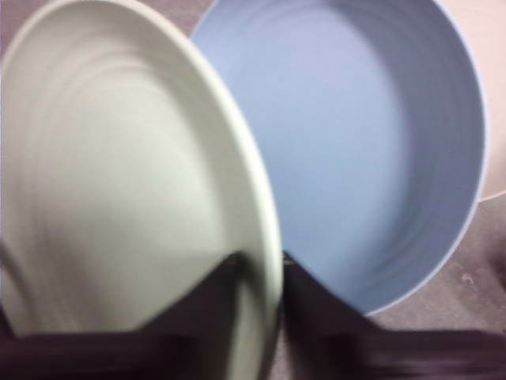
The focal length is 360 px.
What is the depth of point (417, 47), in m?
0.160
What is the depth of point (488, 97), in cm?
28.0
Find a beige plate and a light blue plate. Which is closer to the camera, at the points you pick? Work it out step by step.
Beige plate: at (136, 184), depth ≈ 15.9 cm
Light blue plate: at (357, 94), depth ≈ 19.3 cm
Depths: 15.9 < 19.3
Answer: beige plate
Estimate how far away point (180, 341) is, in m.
0.067
